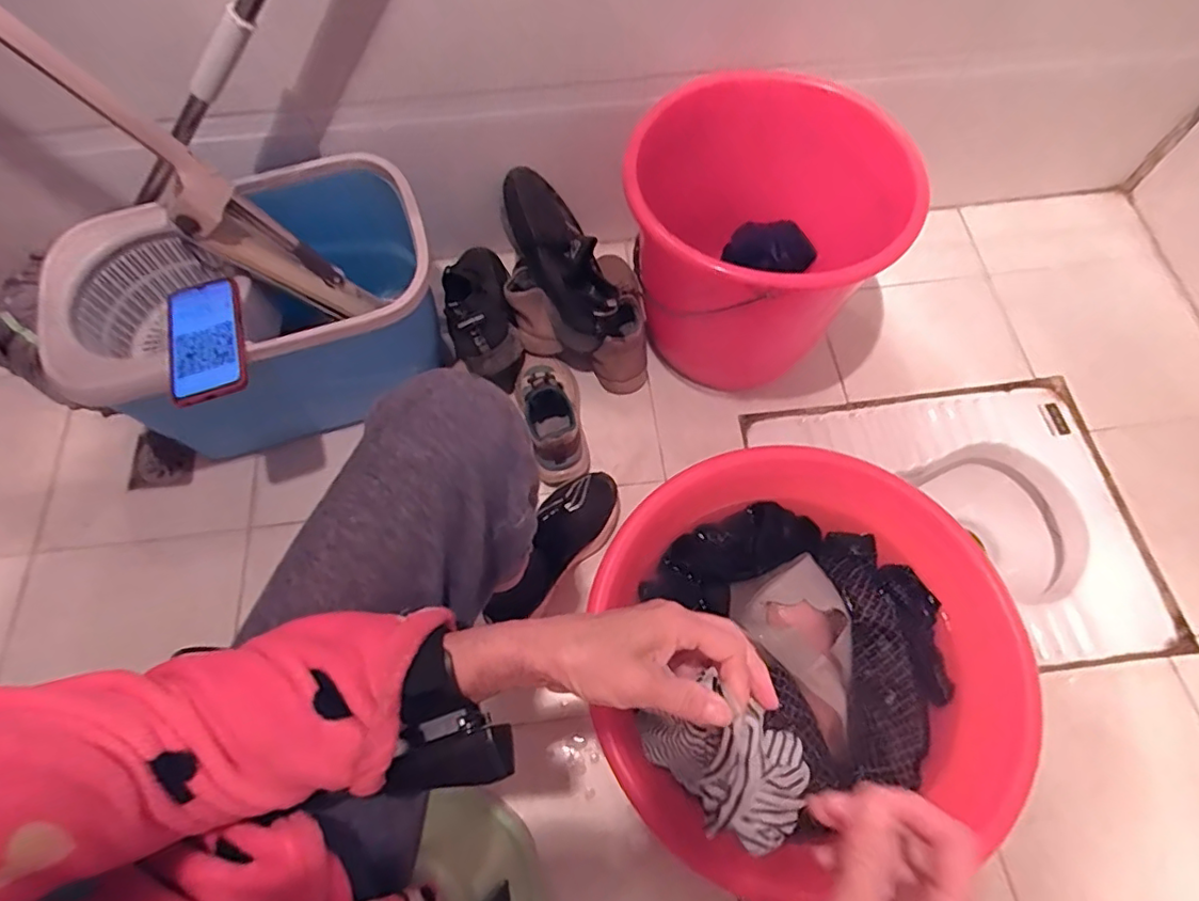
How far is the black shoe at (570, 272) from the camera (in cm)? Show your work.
Opposite edges: (515, 167), (601, 344)
True span across the view ≈ 29.3 cm
Span in pixels = √((601 − 515)² + (344 − 167)²) = 197 px
Focal length ≈ 610 px
Distance = focal length × true span ÷ span in pixels = 610 × 29.3 ÷ 197 = 90.7 cm
